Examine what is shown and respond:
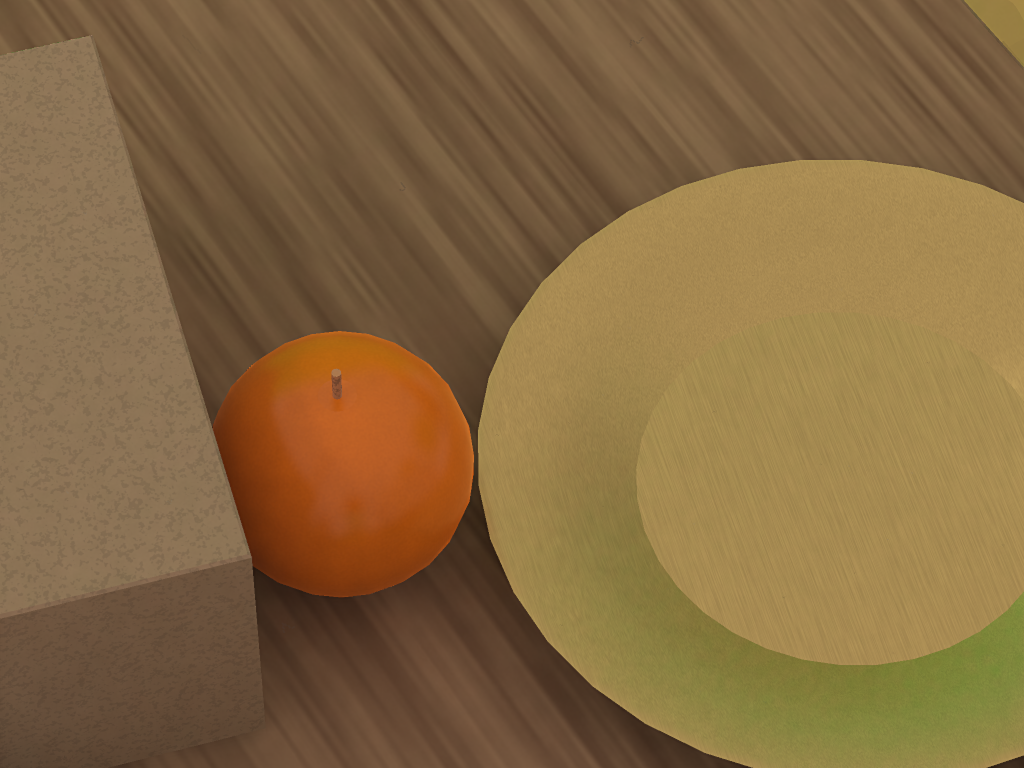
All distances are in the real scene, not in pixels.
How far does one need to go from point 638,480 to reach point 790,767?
104mm

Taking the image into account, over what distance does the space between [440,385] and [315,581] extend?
0.061 m

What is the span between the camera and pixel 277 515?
3.475 ft

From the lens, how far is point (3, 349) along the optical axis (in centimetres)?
104.3

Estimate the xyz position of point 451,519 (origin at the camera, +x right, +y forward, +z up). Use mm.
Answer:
(-16, 1076, -35)

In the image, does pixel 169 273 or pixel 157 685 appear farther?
pixel 169 273

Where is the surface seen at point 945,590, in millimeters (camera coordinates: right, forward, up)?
(115, 1101, -55)

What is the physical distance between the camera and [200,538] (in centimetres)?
101.2

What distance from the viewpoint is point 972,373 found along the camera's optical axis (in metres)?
1.141

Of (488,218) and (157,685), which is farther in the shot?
(488,218)

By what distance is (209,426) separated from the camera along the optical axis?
3.382 ft

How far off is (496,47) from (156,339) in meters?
0.204

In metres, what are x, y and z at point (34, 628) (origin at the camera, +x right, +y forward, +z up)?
(-0.116, 1.008, -0.059)

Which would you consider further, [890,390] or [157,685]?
[890,390]

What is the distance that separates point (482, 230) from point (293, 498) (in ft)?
0.474

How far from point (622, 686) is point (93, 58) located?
0.713 feet

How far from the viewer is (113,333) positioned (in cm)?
104.6

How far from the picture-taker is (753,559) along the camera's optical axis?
110.6 cm

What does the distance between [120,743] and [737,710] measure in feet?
0.522

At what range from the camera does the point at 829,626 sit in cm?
109.4

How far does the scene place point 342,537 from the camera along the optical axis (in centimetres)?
105.8
